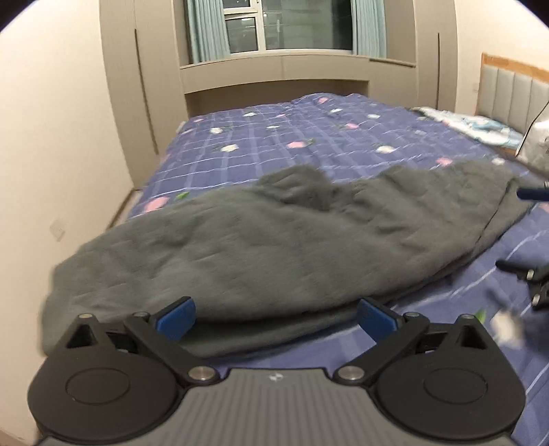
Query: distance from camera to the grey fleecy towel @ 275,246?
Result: Around 0.207 m
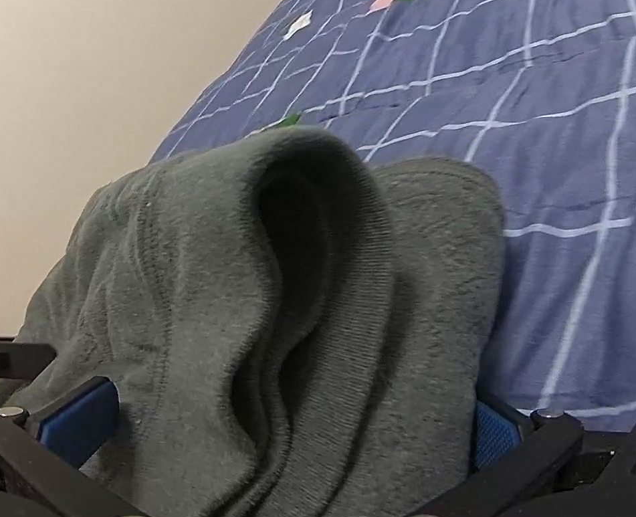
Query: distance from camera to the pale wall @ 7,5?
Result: Around 1.016 m
